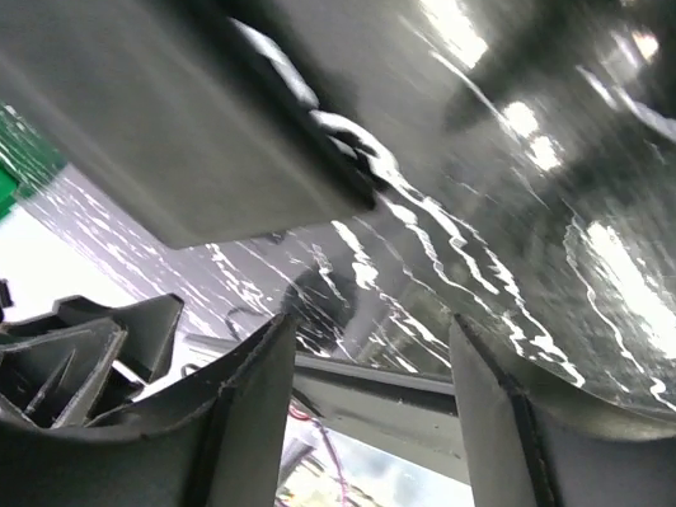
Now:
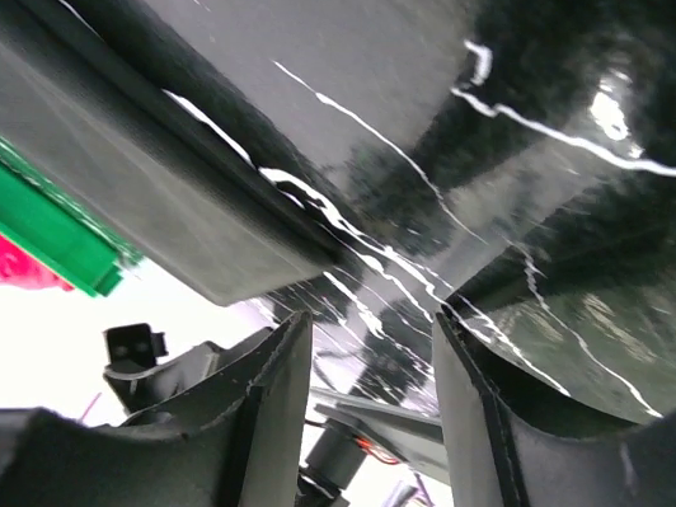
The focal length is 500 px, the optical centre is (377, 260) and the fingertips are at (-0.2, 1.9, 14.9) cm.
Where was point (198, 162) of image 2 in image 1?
[256, 94]
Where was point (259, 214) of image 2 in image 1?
[307, 154]
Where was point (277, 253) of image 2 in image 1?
[313, 194]
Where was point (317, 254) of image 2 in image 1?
[354, 199]
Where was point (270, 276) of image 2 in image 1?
[281, 217]
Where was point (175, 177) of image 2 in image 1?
[227, 104]
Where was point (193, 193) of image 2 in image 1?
[238, 123]
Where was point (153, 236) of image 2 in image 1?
[137, 167]
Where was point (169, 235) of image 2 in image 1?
[160, 168]
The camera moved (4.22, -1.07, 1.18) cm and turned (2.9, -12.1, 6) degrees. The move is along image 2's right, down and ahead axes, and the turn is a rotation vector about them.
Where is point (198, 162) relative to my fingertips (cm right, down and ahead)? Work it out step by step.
Same point in image 1: (256, 94)
Lens distortion: small
With the camera's turn undone = (256, 94) rotated by (-2.9, 12.1, -6) degrees = (350, 134)
Parallax in x = 350 − 198 = 152 px
Pixels from centre = 350 − 377 = -27 px
Depth = (focal length × move right − pixels from centre × move ahead) ÷ parallax = (500 × 4.22 − (-27) × 1.18) ÷ 152 = (2110 − (-31.86)) ÷ 152 = 2141.86 ÷ 152 = 14.1 cm
Right of the camera = (x − centre x) × depth ÷ focal length = (198 − 377) × 14.1 ÷ 500 = -5.0 cm
Down from the camera = (y − centre y) × depth ÷ focal length = (162 − 260) × 14.1 ÷ 500 = -2.8 cm
From the fingertips = (right, down, depth) − fingertips = (-5.0, -2.8, 14.1) − (-0.2, 1.9, 14.9) = (-4.8, -4.7, -0.8) cm
Between the fingers? no
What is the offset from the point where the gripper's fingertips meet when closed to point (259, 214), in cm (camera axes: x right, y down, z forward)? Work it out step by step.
Same point in image 1: (307, 154)
Lens distortion: small
With the camera's turn undone = (307, 154) rotated by (-2.9, 12.1, -6) degrees = (404, 183)
Parallax in x = 404 − 259 = 145 px
Pixels from centre = 404 − 377 = 27 px
Depth = (focal length × move right − pixels from centre × move ahead) ÷ parallax = (500 × 4.22 − 27 × 1.18) ÷ 145 = (2110 − 31.86) ÷ 145 = 2078.14 ÷ 145 = 14.3 cm
Right of the camera = (x − centre x) × depth ÷ focal length = (259 − 377) × 14.3 ÷ 500 = -3.4 cm
Down from the camera = (y − centre y) × depth ÷ focal length = (214 − 260) × 14.3 ÷ 500 = -1.3 cm
From the fingertips = (right, down, depth) − fingertips = (-3.4, -1.3, 14.3) − (-0.2, 1.9, 14.9) = (-3.2, -3.2, -0.6) cm
Between the fingers? no
